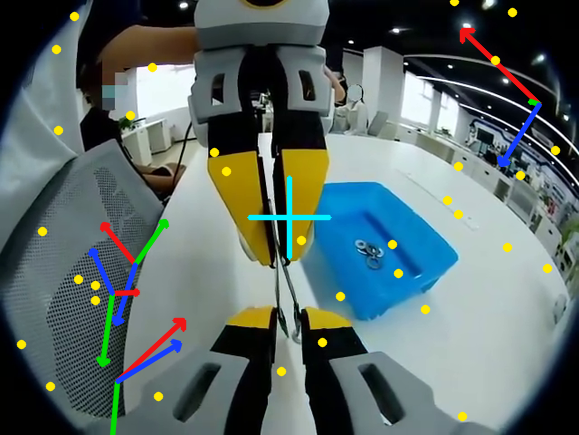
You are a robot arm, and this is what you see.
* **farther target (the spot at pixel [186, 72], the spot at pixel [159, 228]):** the spot at pixel [186, 72]
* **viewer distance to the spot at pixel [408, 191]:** 375 millimeters
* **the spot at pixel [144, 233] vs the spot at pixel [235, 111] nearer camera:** the spot at pixel [235, 111]
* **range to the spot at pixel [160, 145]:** 3115 millimeters
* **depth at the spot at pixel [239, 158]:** 71 millimeters
